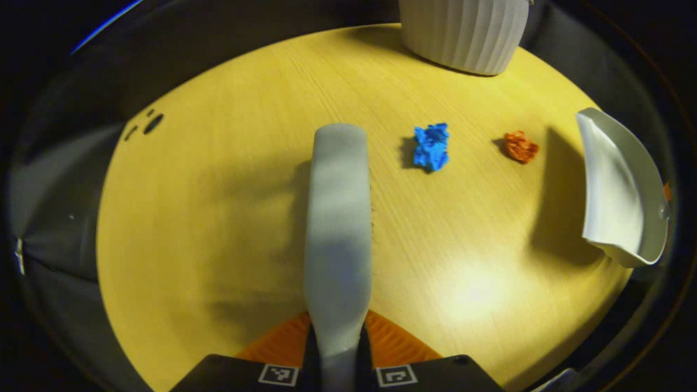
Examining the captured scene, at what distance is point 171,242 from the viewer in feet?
0.56

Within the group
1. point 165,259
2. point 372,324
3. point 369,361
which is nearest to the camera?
point 369,361

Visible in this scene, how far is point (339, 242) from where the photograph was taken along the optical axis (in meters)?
0.11

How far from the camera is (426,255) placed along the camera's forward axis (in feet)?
0.53

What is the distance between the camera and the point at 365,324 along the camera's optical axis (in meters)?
0.10

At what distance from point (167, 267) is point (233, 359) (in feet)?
0.57

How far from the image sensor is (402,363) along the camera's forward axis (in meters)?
0.07

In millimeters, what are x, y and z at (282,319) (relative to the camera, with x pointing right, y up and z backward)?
(-51, -110, -144)

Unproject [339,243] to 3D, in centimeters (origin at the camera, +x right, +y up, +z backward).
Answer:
(-0.4, -2.6, -10.6)

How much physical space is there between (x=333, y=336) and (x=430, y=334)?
0.10m

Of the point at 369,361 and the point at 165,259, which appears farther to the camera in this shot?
the point at 165,259

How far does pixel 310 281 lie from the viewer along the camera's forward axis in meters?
0.10

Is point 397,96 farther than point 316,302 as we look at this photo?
Yes

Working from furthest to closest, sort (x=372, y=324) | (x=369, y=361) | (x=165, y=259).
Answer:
(x=165, y=259)
(x=372, y=324)
(x=369, y=361)

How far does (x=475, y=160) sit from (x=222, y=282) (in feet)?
0.87

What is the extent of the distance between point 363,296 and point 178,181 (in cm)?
23.2

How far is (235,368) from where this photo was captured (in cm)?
5.2

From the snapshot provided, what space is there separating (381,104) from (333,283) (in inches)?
8.06

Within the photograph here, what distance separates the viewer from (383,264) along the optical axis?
0.526 feet

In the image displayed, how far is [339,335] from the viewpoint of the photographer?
86 mm

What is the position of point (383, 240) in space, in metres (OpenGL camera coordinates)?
(0.027, -0.039, -0.167)

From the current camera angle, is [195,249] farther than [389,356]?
Yes

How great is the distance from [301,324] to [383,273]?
0.256 feet
